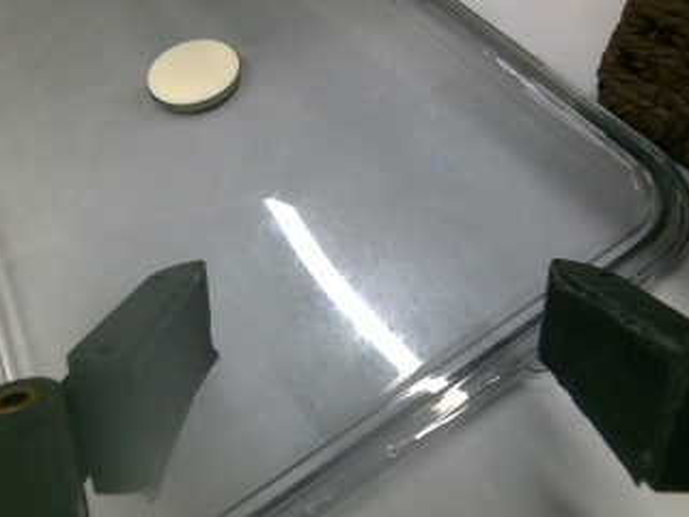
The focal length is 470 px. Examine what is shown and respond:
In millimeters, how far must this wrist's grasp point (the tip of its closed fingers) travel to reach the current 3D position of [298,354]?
29

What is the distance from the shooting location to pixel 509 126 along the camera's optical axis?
6.10 inches

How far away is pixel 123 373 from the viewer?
0.063 m

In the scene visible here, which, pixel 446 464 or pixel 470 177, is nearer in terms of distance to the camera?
pixel 446 464

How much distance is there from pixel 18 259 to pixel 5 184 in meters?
0.035

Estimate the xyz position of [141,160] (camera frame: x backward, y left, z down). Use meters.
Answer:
(-0.162, 0.071, -0.034)

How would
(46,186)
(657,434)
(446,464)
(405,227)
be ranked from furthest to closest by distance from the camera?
(46,186)
(405,227)
(446,464)
(657,434)

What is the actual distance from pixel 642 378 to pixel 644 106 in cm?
11.1

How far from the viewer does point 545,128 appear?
153 millimetres

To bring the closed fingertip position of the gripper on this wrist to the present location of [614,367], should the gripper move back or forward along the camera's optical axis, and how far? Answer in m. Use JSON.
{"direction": "back", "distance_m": 0.042}

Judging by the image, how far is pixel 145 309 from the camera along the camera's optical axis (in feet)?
0.249

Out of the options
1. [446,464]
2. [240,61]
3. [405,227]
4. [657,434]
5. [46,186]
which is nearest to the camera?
[657,434]

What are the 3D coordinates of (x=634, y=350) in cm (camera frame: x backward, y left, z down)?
(-6.7, -4.1, 1.3)

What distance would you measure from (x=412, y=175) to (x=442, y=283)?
38mm

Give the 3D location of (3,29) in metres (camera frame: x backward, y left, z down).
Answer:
(-0.207, 0.155, -0.104)

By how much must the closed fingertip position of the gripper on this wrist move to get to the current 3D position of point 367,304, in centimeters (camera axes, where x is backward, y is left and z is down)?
(-1.6, 0.0, 0.6)

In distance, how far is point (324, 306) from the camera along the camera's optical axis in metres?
0.130

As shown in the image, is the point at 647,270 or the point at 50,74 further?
the point at 50,74

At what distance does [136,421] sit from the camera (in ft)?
0.215

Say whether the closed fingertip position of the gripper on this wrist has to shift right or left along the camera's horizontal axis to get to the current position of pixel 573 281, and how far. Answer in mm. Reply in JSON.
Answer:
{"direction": "right", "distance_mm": 32}

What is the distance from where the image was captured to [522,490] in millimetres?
105

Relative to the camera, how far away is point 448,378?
11.7 centimetres

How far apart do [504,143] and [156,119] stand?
12.3 centimetres

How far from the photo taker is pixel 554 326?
8.4 cm

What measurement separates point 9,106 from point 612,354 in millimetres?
219

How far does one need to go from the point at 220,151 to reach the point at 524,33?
0.122 m

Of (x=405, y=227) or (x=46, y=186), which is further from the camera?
(x=46, y=186)
